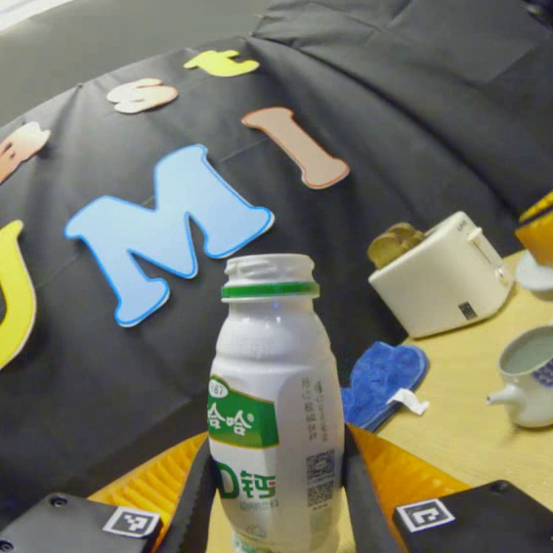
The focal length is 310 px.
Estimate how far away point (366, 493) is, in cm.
7.9
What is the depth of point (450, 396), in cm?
33.1
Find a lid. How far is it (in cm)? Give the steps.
Position in the image: (263, 276)
Endpoints: (228, 277), (311, 274)
Size in pixels = √((311 − 228)² + (277 − 274)²) = 83 px
Real size ≈ 3.1 cm
Depth = focal length × real size ÷ size in pixels = 310 × 3.1 ÷ 83 = 11.6 cm
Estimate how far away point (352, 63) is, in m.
0.678
